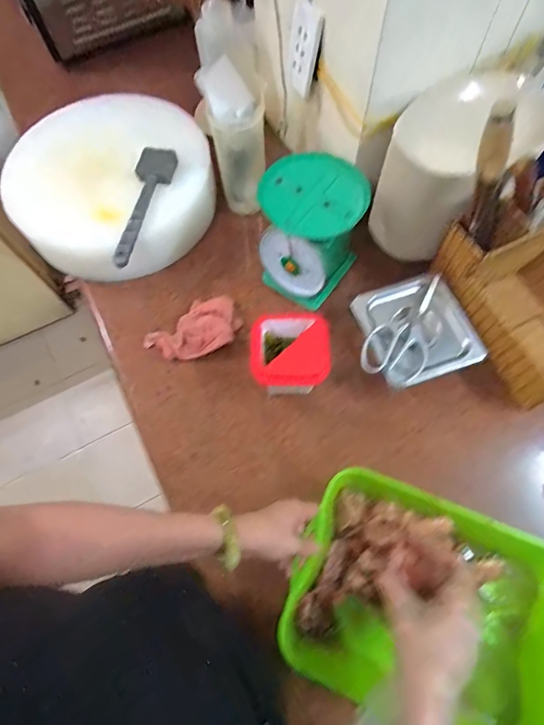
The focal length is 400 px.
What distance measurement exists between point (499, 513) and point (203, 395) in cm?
51.8

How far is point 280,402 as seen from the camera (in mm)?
676

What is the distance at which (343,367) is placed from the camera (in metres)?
0.699

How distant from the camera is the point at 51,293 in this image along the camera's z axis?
1474mm

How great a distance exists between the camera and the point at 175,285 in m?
0.784

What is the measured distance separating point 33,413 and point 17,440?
11.1 centimetres

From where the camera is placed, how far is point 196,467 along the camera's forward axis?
646mm

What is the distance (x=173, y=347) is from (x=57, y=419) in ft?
3.492

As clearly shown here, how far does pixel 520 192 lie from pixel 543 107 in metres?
0.126

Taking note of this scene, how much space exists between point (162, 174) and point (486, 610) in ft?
2.846

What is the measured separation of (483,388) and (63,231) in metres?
0.869

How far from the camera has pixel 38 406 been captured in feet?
5.080

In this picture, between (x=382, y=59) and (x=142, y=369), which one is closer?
(x=382, y=59)

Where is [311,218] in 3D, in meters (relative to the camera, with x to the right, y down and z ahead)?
(0.058, -0.212, 0.593)

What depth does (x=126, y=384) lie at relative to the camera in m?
0.693

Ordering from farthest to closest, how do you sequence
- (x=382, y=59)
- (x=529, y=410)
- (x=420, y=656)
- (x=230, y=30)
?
(x=230, y=30) > (x=529, y=410) > (x=382, y=59) > (x=420, y=656)

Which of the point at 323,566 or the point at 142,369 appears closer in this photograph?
the point at 323,566

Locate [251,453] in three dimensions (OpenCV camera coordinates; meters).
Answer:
(-0.034, 0.147, 0.652)

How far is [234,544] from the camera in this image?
0.455 metres

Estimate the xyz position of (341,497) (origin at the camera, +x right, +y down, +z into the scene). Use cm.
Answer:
(10.0, 19.6, 58.4)

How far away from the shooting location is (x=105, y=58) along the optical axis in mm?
1021

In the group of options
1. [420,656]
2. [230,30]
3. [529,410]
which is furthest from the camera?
[230,30]

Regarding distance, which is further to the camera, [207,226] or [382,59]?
[207,226]
